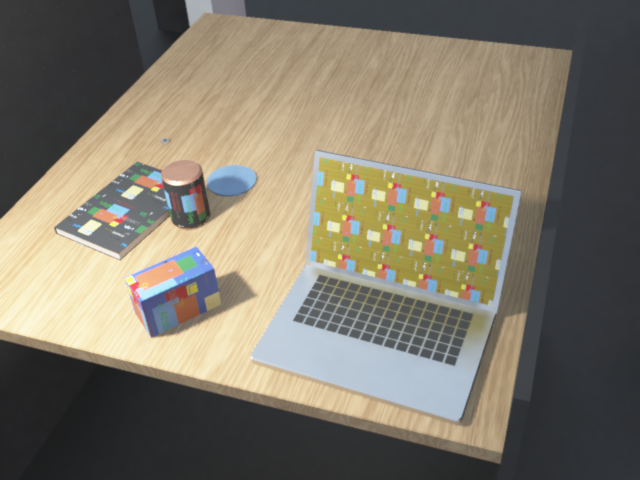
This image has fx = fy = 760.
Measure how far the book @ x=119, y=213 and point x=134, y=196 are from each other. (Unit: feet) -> Roughly 0.2 ft.
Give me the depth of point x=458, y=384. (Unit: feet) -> Roughly 3.6 ft.
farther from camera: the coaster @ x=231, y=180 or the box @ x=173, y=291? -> The coaster.
